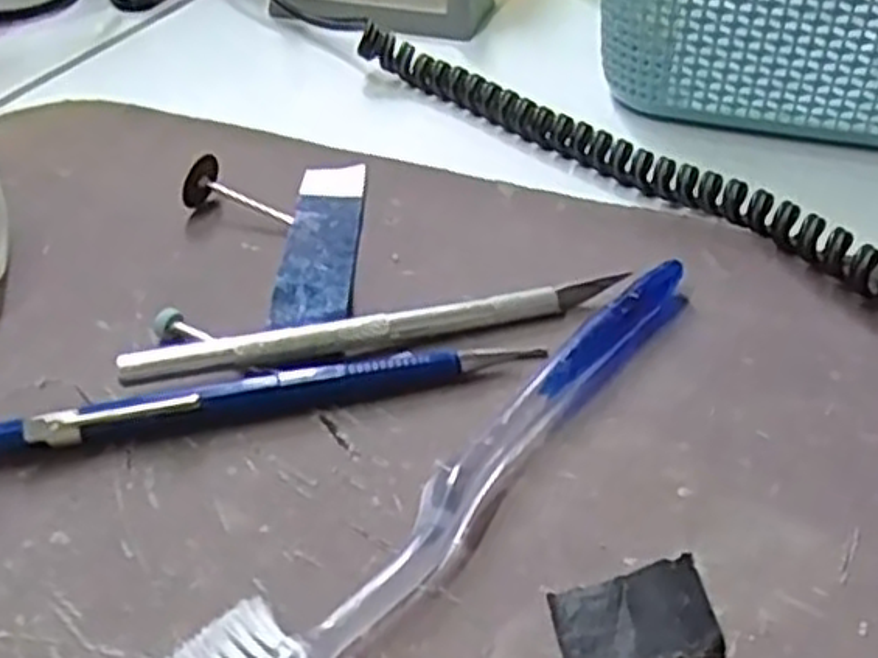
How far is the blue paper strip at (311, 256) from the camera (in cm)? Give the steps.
Opposite edges: (327, 168), (309, 324)
Actual size across the line of sight ≈ 4.8 cm
Apparent size = √((327 − 309)² + (324 − 168)²) = 157 px
Focal length ≈ 960 px
Distance = focal length × actual size / apparent size = 960 × 4.8 / 157 = 29.4 cm
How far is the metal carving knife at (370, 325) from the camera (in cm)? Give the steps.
Opposite edges: (118, 373), (597, 296)
Actual size across the line of sight ≈ 12.9 cm
Apparent size = √((597 − 118)² + (373 − 296)²) = 485 px
Distance = focal length × actual size / apparent size = 960 × 12.9 / 485 = 25.5 cm
